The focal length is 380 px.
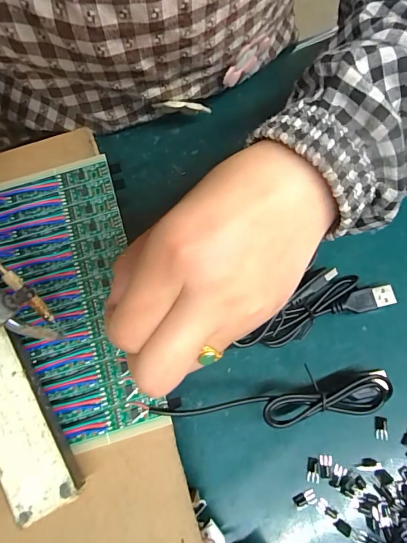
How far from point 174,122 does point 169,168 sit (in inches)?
1.49

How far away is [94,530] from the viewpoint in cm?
18.1

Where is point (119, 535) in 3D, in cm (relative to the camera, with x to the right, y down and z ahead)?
(-4.0, 12.5, 18.0)

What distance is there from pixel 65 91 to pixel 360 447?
27.3 centimetres

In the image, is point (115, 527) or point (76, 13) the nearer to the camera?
point (76, 13)

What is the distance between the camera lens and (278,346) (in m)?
0.237

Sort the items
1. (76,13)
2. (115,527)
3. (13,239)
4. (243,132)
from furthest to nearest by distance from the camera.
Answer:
(243,132) > (13,239) > (115,527) > (76,13)

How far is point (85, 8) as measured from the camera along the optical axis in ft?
0.521

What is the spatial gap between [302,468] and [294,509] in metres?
0.021

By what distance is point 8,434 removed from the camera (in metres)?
0.173

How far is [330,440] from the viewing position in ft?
0.720

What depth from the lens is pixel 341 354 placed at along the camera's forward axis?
0.771 feet

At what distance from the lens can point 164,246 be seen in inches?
5.77

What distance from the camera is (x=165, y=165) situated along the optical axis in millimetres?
280

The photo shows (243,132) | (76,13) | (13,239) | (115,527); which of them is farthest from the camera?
(243,132)

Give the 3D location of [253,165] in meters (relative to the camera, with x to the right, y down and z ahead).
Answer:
(0.022, -0.047, 0.169)

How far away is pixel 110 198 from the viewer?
23.3 centimetres

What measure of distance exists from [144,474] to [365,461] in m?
0.126

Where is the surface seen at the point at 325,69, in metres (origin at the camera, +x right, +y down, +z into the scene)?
(0.057, -0.093, 0.175)

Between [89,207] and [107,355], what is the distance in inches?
3.54

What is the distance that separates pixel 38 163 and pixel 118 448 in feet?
0.585

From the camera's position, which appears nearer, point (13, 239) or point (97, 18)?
point (97, 18)

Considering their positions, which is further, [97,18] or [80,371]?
[80,371]
